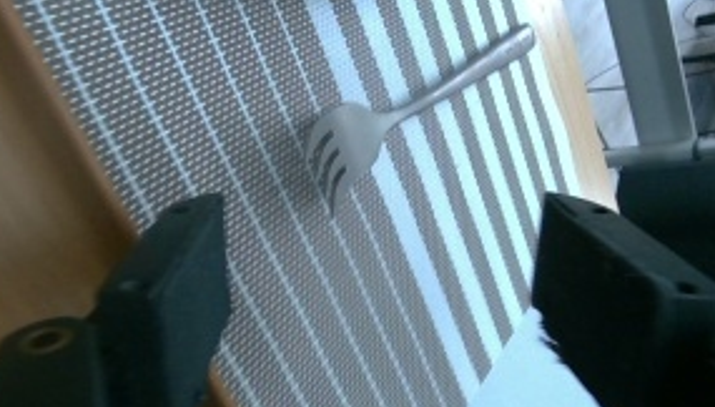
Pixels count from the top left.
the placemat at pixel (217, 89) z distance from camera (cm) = 13.4
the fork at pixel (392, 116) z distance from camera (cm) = 18.0
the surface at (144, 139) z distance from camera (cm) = 12.0
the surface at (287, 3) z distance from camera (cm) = 15.0
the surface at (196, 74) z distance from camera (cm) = 13.0
